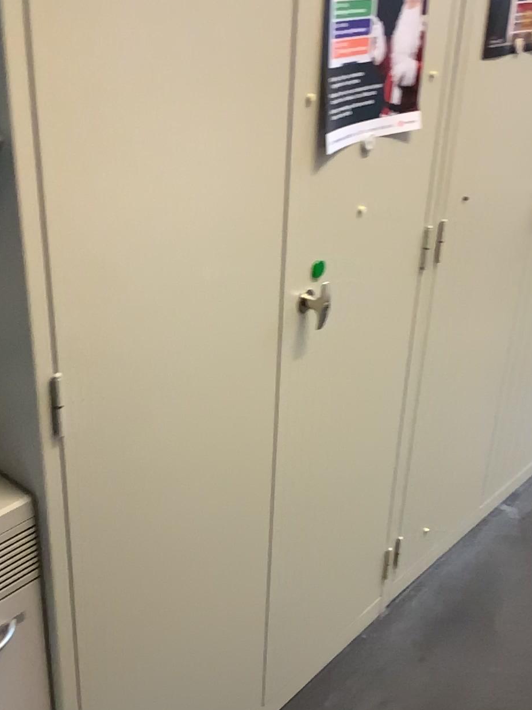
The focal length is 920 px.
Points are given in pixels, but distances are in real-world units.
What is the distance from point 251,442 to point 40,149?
699 mm

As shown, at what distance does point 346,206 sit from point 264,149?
0.85 feet

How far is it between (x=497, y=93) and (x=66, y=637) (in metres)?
1.40

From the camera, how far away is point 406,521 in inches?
88.6

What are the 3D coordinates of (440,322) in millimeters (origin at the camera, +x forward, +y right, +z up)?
(2081, 398, 73)

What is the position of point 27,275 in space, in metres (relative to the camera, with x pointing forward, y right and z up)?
(1.10, -0.28, 0.10)

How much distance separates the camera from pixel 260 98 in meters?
1.34

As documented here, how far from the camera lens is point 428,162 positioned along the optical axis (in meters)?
1.80

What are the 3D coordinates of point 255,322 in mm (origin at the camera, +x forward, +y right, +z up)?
(1493, -16, 53)

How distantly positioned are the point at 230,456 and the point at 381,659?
2.78 feet

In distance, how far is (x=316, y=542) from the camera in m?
1.91

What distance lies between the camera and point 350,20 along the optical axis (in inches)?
56.3

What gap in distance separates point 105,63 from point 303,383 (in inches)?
29.4

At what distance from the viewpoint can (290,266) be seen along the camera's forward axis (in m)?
1.53

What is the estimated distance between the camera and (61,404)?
3.96 feet

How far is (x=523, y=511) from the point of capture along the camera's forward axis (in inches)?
107

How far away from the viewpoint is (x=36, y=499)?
1.25 m
